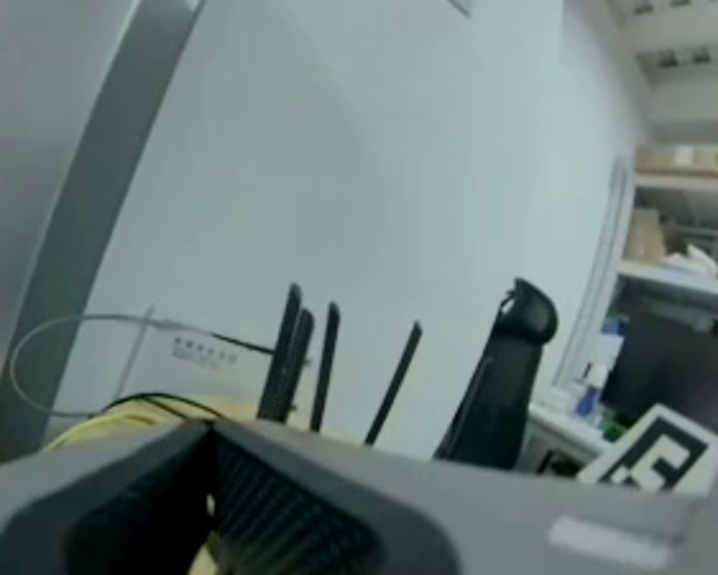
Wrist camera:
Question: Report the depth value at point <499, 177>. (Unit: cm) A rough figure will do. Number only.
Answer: 86

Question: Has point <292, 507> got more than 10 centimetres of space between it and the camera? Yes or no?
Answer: No

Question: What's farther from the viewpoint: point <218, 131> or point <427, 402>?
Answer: point <427, 402>

